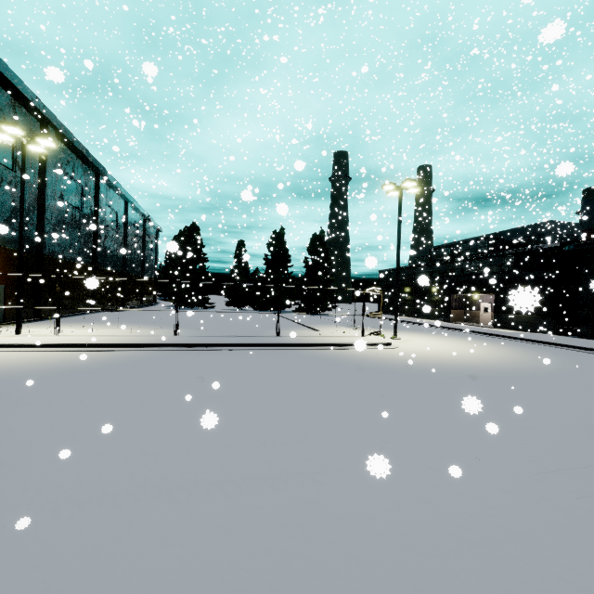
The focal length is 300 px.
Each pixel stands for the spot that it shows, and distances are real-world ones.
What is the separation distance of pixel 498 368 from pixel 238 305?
1554 inches

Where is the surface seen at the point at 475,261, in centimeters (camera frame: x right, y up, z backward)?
(2017, 403, -3353)

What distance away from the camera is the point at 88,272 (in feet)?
105

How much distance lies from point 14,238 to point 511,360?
31.2m

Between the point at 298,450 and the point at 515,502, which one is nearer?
the point at 515,502

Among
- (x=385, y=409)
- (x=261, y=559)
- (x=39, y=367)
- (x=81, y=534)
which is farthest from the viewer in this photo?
(x=39, y=367)

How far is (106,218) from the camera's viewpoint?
119 feet

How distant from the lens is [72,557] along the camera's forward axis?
9.56 feet

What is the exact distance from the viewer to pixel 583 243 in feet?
74.2

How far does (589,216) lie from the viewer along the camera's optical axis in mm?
23172

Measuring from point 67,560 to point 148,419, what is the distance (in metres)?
3.37

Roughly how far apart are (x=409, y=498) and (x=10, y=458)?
595 cm

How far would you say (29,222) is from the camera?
865 inches

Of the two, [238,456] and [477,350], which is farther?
[477,350]

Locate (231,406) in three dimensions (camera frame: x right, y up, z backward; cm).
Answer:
(-155, -258, -703)

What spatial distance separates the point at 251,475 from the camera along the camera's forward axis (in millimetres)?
4340

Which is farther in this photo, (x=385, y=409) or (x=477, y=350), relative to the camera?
(x=477, y=350)

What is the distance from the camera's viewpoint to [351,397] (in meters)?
7.92

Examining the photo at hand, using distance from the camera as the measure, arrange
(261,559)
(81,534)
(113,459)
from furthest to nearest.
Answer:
(113,459) > (81,534) > (261,559)

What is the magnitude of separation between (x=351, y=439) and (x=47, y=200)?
29.0 meters

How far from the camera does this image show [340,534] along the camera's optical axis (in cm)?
332

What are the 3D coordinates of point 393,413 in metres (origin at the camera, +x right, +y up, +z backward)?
(2.25, -2.72, -6.95)

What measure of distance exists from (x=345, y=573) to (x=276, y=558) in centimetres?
69
